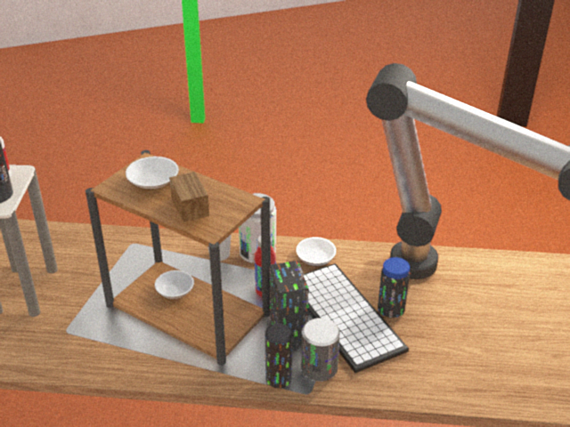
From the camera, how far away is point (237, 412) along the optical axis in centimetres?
254.9

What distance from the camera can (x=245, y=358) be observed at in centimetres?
162.7

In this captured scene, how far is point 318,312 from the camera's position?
1.71 metres

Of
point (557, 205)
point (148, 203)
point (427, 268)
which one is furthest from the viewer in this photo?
point (557, 205)

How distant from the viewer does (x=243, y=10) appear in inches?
198.43

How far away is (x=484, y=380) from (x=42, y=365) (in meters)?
0.89

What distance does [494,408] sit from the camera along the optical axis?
152.7 centimetres

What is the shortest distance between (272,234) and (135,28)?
3.38 m

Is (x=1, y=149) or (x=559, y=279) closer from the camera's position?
(x=1, y=149)

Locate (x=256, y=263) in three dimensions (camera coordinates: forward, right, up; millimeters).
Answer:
(1725, -63, -109)

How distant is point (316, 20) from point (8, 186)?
367.3 cm

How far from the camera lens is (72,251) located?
6.219ft

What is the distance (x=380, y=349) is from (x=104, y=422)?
1.24 metres

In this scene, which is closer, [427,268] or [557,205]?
[427,268]

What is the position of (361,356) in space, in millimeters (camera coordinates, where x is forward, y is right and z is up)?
(1611, 155, -291)

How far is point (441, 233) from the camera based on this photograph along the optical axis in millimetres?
3287

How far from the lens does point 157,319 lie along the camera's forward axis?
1.70 metres
